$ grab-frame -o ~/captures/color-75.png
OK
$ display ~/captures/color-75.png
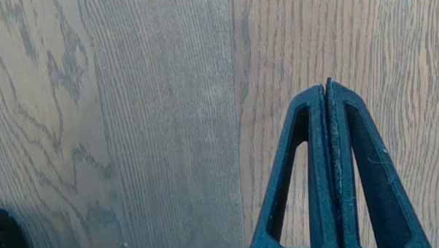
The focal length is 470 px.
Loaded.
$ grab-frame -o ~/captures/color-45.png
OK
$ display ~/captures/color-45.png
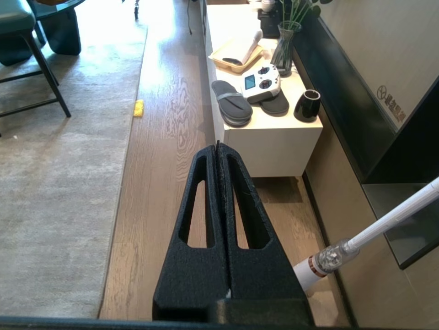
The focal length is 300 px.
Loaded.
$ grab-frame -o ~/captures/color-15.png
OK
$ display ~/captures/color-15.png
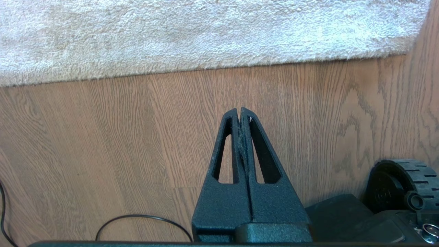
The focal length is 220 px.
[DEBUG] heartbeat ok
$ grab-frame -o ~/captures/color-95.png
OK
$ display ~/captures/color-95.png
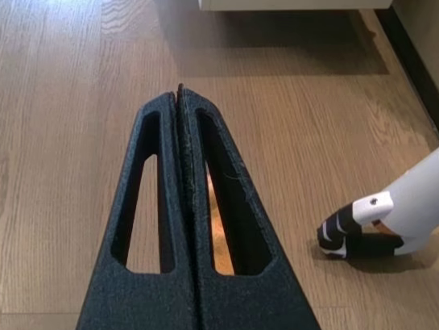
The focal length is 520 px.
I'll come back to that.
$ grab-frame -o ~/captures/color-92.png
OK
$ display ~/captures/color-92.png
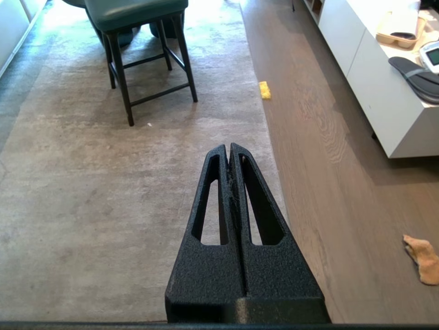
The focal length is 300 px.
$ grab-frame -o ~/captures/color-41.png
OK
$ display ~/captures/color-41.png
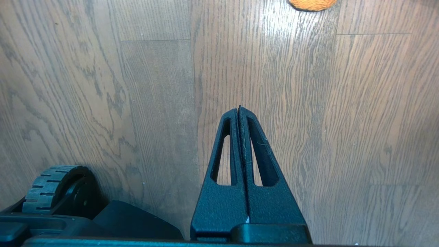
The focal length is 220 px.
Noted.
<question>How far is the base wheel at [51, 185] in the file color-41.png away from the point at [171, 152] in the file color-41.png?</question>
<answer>About 22.2 centimetres, straight-line.</answer>
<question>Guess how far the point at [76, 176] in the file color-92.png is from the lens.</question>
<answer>It's roughly 142.0 centimetres from the lens.</answer>
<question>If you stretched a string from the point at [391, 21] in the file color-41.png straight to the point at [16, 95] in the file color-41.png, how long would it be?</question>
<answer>Straight line: 72.1 centimetres.</answer>
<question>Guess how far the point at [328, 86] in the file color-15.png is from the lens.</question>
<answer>Estimated at 43.2 centimetres.</answer>
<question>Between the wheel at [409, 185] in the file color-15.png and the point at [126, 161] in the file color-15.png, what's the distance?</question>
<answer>The distance is about 58.2 centimetres.</answer>
